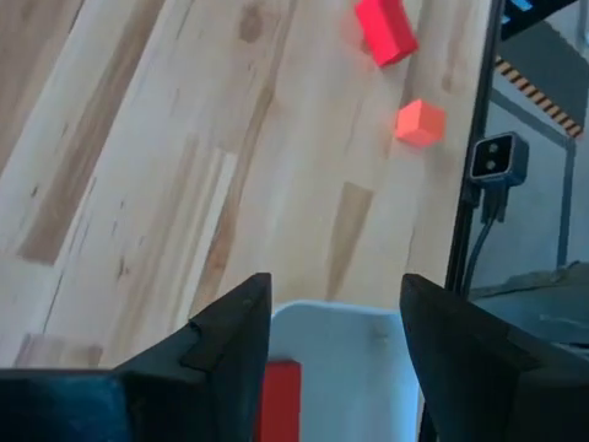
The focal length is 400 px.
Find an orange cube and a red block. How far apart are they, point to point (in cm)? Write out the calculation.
Orange cube: at (420, 128), depth ~ 35.4 cm
Red block: at (390, 37), depth ~ 35.3 cm
Gap across the image ~ 8.5 cm
Depth gap = 35.4 - 35.3 = 0.1 cm
Total distance = sqrt(gap across the image**2 + depth gap**2) = sqrt(8.5**2 + 0.1**2) = 8.5 cm
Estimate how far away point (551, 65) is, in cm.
196.9
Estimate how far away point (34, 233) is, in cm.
24.2
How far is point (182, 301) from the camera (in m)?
0.278
